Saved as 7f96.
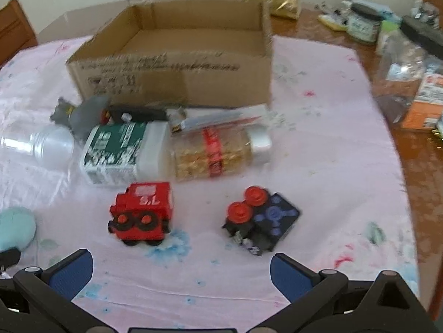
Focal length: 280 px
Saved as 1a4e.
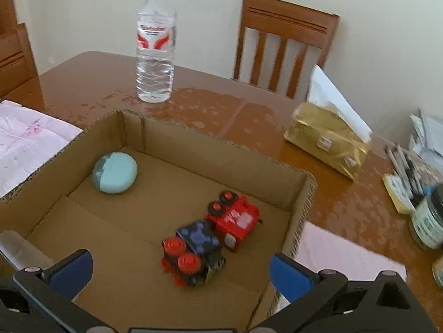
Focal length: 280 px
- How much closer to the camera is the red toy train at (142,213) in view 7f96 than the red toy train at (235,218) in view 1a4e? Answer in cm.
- 3.7 cm
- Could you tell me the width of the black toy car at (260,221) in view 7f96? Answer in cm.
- 4.6 cm
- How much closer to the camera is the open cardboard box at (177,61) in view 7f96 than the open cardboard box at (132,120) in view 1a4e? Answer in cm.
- 5.5 cm
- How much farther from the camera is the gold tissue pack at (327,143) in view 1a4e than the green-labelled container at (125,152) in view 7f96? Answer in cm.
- 11.6 cm
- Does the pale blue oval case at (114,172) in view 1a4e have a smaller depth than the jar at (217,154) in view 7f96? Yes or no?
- no
